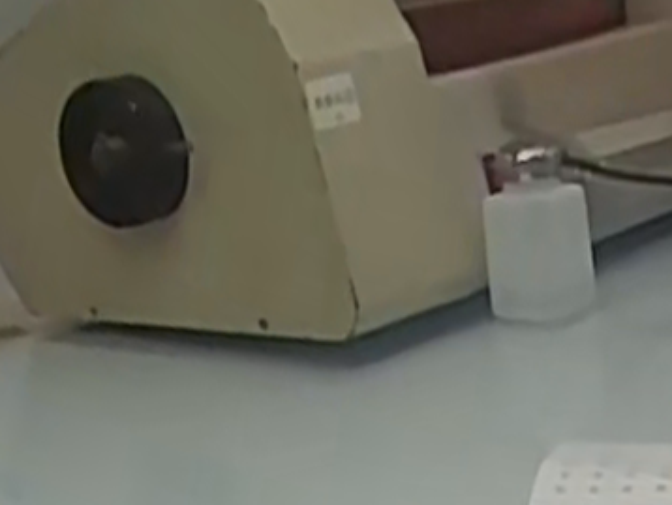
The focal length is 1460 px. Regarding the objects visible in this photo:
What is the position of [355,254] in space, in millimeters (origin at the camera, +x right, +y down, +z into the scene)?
(12, 1, 882)

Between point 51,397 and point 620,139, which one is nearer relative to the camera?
point 51,397

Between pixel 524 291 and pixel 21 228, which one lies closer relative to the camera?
pixel 524 291

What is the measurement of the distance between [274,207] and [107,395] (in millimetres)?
161

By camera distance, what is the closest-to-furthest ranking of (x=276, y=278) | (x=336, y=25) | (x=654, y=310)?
(x=336, y=25) → (x=276, y=278) → (x=654, y=310)

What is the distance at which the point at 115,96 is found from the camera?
2.972ft

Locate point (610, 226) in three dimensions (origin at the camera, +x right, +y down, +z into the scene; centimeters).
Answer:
(19.2, -1.9, 101.7)

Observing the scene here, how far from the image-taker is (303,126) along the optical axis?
0.839m

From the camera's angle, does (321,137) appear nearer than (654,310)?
Yes

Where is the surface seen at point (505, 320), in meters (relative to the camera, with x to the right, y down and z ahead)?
(0.106, 0.042, 0.913)

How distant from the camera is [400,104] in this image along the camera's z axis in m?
0.857

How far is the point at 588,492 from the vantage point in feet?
2.040

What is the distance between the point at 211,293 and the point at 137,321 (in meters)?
0.081

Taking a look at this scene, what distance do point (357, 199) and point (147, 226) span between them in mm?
150

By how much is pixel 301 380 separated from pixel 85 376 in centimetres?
15.1

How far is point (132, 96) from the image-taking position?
2.945 ft

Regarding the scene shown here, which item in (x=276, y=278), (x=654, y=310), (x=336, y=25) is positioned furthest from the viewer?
(x=654, y=310)

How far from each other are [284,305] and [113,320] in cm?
16.3

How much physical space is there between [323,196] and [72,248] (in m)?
0.249

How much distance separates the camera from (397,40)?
0.848 m

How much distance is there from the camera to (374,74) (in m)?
0.837

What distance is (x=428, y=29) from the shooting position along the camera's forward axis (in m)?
1.047

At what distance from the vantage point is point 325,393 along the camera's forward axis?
88.9cm
